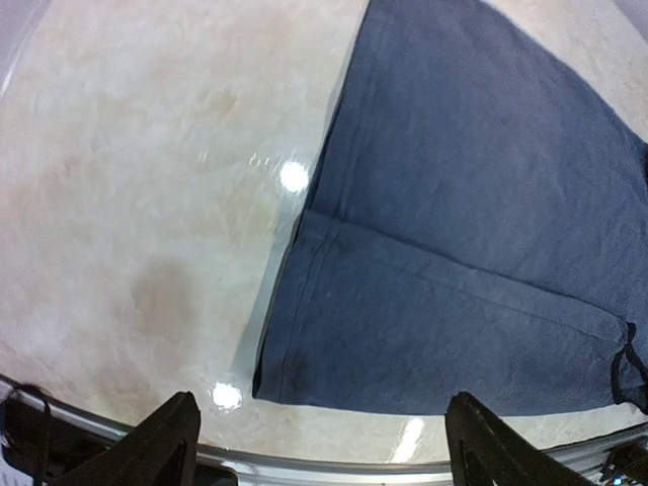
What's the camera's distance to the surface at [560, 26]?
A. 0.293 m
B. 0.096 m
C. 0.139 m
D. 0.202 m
A
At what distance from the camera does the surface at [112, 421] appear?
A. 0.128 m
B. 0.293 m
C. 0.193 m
C
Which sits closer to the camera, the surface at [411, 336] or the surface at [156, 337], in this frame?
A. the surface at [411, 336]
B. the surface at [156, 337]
B
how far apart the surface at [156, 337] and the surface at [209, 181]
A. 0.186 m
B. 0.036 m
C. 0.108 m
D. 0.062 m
C
